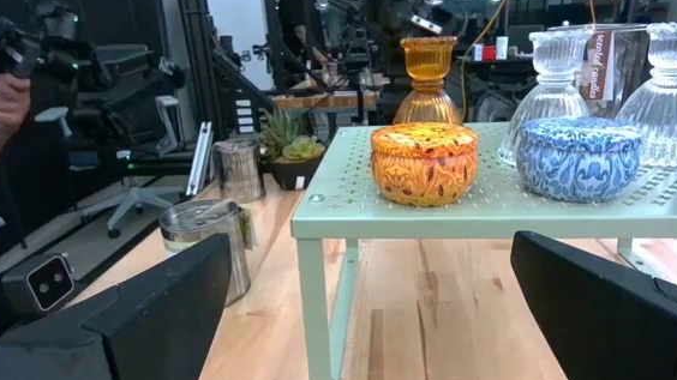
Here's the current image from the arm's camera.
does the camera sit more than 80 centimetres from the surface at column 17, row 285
no
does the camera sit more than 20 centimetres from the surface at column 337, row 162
yes
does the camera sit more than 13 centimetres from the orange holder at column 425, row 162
yes
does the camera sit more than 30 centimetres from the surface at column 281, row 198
yes
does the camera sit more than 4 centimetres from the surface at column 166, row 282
yes
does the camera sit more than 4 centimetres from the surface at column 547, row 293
yes
